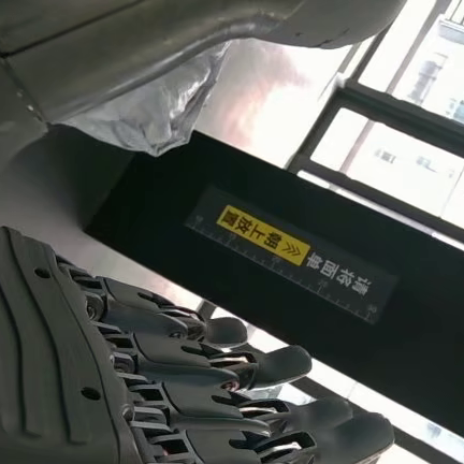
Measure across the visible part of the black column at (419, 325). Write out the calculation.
True size ≈ 14.7 cm
Edges: (388, 396), (455, 248)
Size in the image = √((455 - 388)² + (396 - 248)²) = 162 px
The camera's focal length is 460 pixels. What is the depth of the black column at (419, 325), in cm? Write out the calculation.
Distance from the camera = focal length × true size / size in the image = 460 × 14.7 / 162 = 41.7 cm
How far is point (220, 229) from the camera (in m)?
0.433
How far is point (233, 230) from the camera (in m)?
0.432
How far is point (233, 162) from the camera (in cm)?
44.6
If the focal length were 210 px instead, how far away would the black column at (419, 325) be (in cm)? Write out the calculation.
Distance from the camera = focal length × true size / size in the image = 210 × 14.7 / 162 = 19.1 cm
